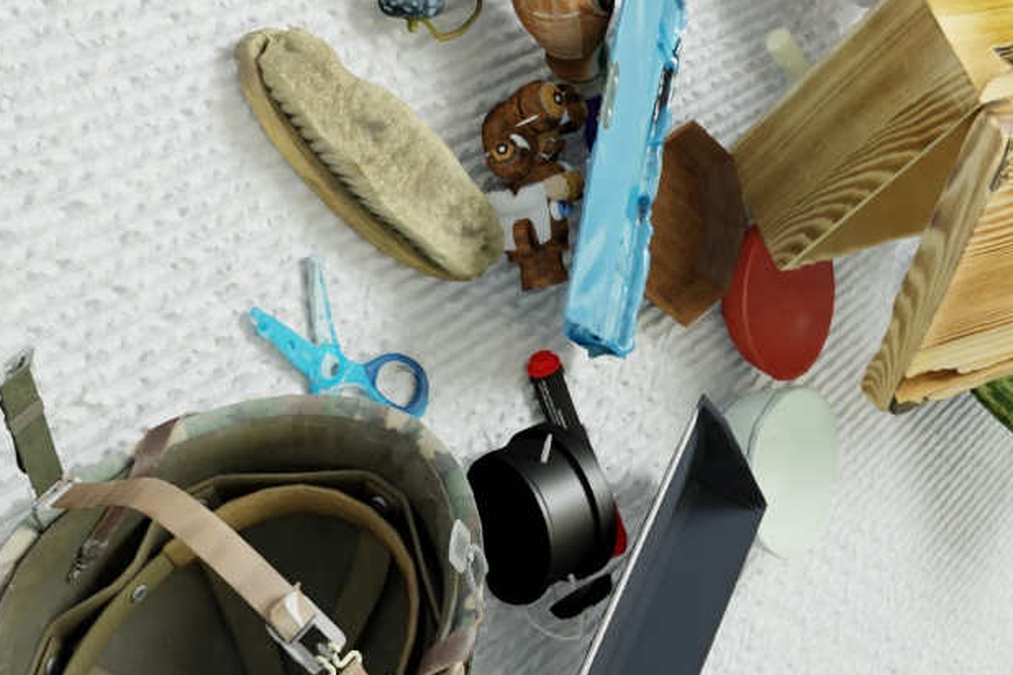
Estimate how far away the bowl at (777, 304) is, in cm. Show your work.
Opposite edges: (822, 260), (779, 380)
Physical size across the line of sight ≈ 9.1 cm
Size in pixels = √((822 - 779)² + (380 - 260)²) = 127 px
Focal length ≈ 1500 px
Distance = focal length × physical size / size in pixels = 1500 × 9.1 / 127 = 107.5 cm
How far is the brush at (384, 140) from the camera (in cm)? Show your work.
Opposite edges: (246, 34), (483, 272)
Physical size across the line of sight ≈ 17.2 cm
Size in pixels = √((483 - 246)² + (272 - 34)²) = 336 px
Distance = focal length × physical size / size in pixels = 1500 × 17.2 / 336 = 76.8 cm
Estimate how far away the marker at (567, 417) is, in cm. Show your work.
Opposite edges: (536, 351), (618, 557)
Physical size across the line of sight ≈ 13.5 cm
Size in pixels = √((618 - 536)² + (557 - 351)²) = 222 px
Distance = focal length × physical size / size in pixels = 1500 × 13.5 / 222 = 91.2 cm
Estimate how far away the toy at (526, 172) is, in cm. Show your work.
Opposite edges: (533, 81), (529, 292)
Physical size across the line of sight ≈ 12.0 cm
Size in pixels = √((533 - 529)² + (292 - 81)²) = 211 px
Distance = focal length × physical size / size in pixels = 1500 × 12.0 / 211 = 85.3 cm
